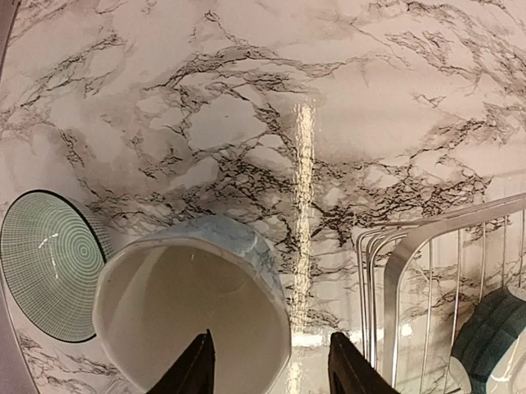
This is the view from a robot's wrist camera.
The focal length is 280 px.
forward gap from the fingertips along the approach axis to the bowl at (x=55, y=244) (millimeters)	89
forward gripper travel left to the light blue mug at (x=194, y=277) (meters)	0.09
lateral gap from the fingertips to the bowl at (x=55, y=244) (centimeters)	18 to the left
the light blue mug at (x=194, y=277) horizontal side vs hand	left
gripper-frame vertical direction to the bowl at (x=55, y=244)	down
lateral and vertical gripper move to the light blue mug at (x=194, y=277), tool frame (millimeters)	55 to the left; 43 down
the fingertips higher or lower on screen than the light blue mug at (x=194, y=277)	lower
